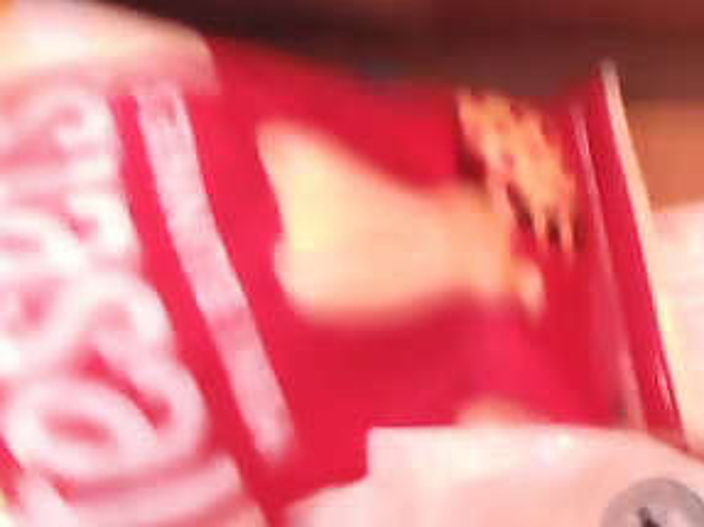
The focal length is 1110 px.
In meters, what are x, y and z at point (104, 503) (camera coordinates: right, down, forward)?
(-0.026, 0.025, 0.119)

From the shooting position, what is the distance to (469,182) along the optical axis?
0.496ft

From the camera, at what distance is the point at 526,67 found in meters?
0.189

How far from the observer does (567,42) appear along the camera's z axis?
189 mm

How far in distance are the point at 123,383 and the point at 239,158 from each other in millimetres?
31

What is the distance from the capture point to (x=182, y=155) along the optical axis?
0.135 metres

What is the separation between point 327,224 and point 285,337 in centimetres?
1.6

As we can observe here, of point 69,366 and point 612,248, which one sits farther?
point 612,248

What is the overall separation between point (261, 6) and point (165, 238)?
0.255 feet

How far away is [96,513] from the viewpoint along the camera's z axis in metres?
0.119

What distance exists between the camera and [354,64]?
196mm

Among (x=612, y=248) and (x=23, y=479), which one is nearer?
(x=23, y=479)

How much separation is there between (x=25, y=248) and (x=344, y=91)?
45mm

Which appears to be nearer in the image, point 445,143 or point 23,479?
point 23,479

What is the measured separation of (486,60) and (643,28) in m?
0.027

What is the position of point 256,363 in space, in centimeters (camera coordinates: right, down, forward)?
(-1.1, 1.1, 12.8)

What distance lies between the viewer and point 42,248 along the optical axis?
128 millimetres

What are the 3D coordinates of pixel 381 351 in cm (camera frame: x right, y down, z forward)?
(0.3, 1.1, 13.4)

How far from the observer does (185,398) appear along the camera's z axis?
12.5cm

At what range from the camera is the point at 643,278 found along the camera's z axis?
162 mm

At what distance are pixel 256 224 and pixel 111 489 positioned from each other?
0.114ft
